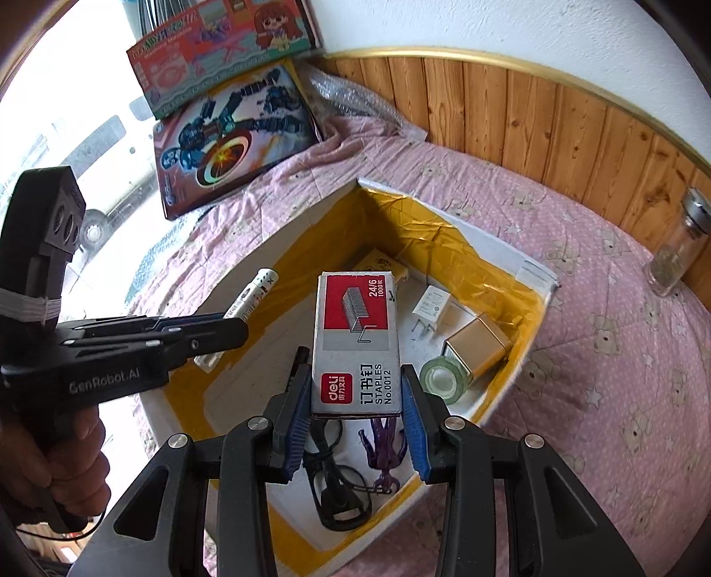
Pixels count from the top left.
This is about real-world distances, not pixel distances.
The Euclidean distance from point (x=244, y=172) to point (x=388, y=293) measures 572 mm.
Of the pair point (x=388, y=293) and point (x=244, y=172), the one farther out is point (x=244, y=172).
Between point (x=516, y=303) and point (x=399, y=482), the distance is 197 mm.
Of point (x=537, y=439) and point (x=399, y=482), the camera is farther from point (x=399, y=482).
